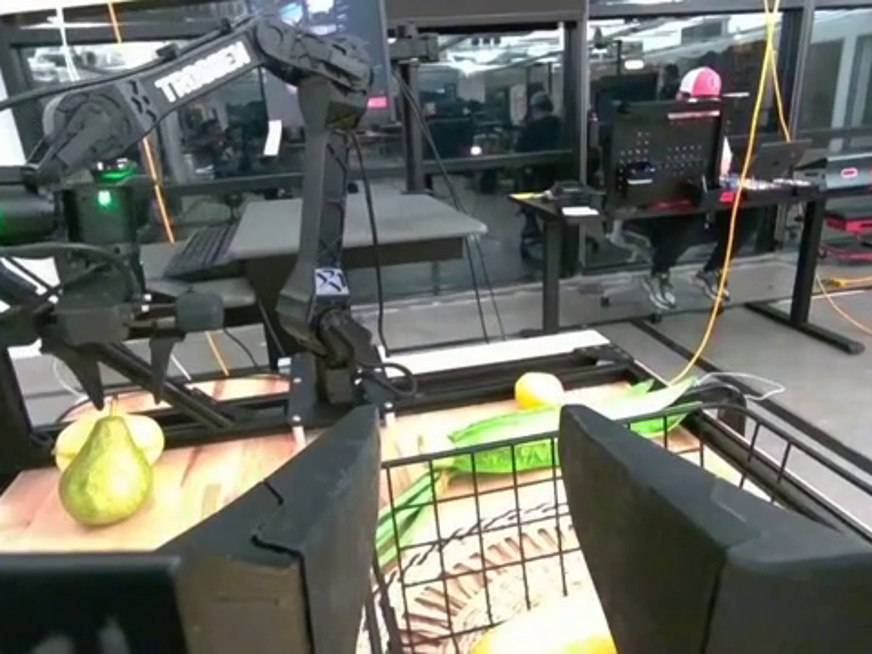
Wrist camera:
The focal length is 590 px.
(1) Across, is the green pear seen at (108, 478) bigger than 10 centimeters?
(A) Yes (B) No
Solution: B
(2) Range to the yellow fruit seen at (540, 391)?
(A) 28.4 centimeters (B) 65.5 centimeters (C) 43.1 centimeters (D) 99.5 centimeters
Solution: B
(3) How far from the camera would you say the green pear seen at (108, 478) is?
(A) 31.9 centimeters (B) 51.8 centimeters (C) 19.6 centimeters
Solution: B
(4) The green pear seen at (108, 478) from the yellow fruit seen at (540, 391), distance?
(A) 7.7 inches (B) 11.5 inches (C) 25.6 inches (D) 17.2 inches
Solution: D
